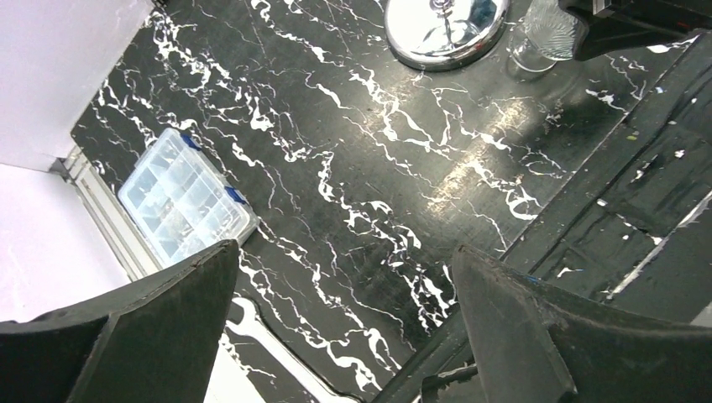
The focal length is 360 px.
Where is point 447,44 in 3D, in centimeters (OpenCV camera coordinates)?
(11.3, -18.4, 41.4)

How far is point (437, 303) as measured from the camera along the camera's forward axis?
0.391m

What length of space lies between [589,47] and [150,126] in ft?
1.989

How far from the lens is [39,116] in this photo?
630 mm

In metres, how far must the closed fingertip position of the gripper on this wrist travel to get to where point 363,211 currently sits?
0.289

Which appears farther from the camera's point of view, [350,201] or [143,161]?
[143,161]

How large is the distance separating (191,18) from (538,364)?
0.696 meters

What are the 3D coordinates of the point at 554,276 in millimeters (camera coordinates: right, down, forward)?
(203, 71, 357)

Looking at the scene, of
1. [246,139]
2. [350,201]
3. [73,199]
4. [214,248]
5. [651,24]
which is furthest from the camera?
[73,199]

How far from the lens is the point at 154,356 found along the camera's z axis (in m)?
0.086

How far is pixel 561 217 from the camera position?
1.186 ft

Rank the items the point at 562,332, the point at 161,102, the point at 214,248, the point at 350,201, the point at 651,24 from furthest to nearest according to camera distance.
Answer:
the point at 161,102, the point at 350,201, the point at 651,24, the point at 214,248, the point at 562,332

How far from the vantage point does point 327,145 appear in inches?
18.46

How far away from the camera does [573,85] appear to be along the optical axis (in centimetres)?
37.3

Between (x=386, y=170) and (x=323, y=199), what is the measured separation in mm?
88

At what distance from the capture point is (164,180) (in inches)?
20.15

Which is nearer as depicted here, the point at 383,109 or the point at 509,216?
the point at 509,216

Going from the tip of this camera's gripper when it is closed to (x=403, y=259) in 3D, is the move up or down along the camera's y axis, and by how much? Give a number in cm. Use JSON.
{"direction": "down", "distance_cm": 4.3}

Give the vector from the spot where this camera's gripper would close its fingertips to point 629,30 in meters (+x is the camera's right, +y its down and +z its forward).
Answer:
(0.202, -0.142, 0.106)

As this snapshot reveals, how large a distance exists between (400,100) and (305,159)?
0.467 ft

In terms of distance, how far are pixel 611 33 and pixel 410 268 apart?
274 millimetres

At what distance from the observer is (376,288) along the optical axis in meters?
0.418

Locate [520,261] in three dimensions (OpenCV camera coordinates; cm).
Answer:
(17.6, 5.8, 37.0)

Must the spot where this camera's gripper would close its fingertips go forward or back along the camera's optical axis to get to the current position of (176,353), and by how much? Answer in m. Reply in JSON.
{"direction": "back", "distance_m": 0.052}

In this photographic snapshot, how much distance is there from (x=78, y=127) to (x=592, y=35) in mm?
797

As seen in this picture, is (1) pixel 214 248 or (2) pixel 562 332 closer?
(2) pixel 562 332

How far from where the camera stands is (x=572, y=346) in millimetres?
70
